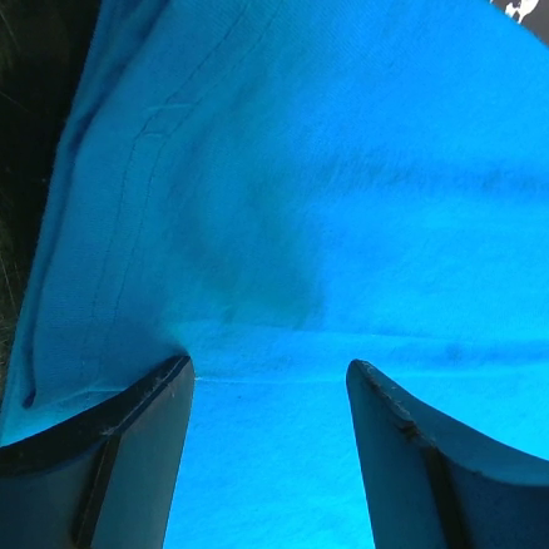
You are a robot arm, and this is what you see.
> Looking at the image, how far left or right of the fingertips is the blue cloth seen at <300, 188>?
right: 0.9 cm
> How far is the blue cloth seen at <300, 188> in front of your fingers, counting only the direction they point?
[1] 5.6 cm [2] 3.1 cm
2
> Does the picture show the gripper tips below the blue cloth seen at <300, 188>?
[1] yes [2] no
1
